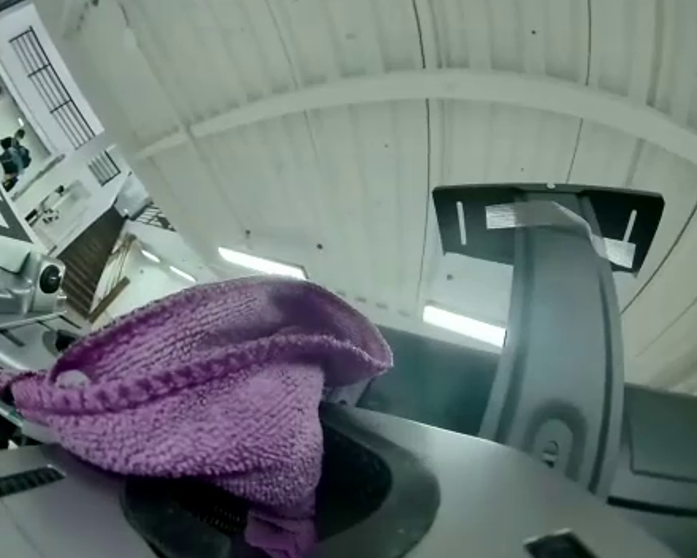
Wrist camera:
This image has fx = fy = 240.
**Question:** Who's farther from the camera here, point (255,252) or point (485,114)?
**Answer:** point (255,252)

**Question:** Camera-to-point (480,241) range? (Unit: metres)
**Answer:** 0.30 m

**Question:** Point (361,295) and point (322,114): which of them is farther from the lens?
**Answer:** point (361,295)

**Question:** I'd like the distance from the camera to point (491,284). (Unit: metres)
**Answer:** 1.67 m

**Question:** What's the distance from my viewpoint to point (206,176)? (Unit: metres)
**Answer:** 2.07 m

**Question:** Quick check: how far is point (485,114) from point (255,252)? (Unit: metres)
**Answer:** 2.70 m

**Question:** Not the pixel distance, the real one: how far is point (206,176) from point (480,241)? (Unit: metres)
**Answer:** 2.59 m

